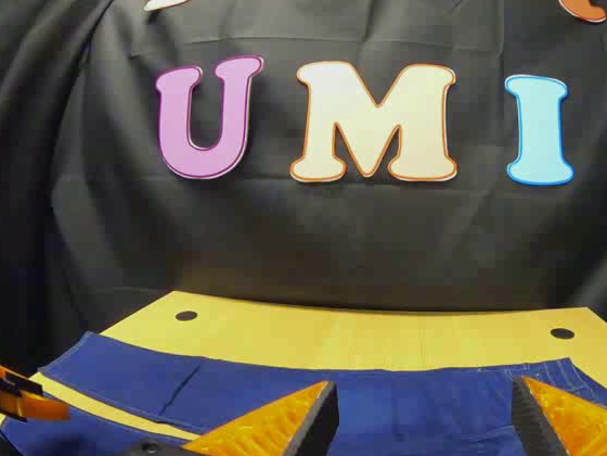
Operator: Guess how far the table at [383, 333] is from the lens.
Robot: 26.7 inches
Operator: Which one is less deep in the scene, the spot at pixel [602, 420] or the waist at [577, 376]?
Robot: the spot at pixel [602, 420]
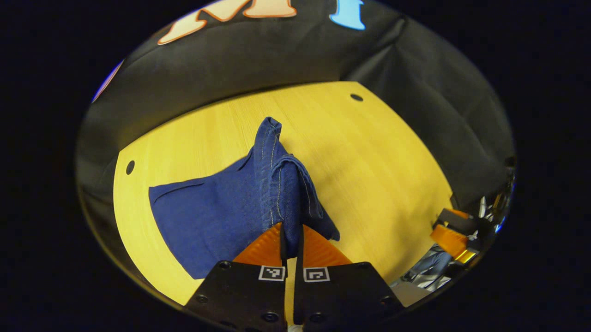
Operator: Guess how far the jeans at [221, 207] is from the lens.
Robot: 8.2 inches
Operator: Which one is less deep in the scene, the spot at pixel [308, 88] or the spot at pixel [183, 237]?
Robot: the spot at pixel [183, 237]
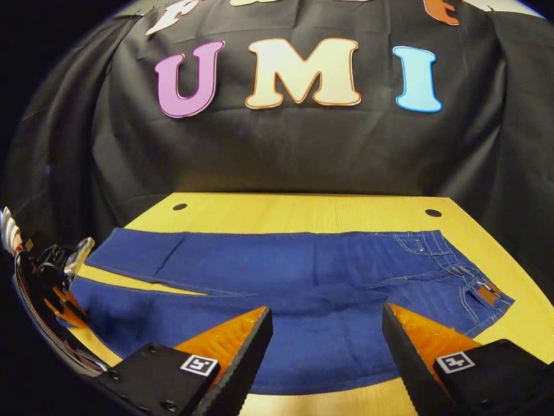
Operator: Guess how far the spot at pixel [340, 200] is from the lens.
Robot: 28.3 inches
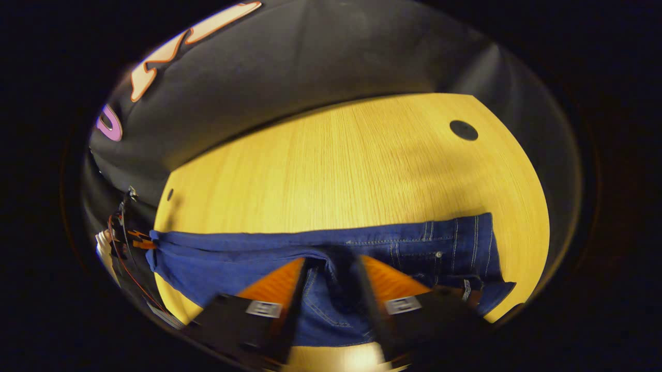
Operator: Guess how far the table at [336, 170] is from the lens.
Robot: 9.7 inches
